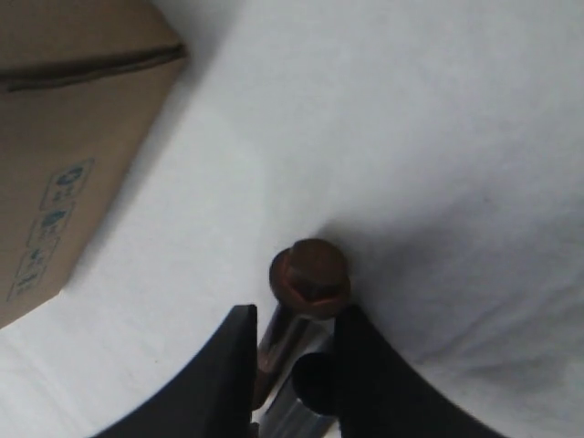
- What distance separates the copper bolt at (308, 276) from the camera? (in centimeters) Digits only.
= 9.9
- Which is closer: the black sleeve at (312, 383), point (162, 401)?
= point (162, 401)
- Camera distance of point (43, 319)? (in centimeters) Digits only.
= 23.1
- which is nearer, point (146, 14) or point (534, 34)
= point (534, 34)
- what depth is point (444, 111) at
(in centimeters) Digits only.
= 8.7
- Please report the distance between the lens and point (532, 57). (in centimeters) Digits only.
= 7.6
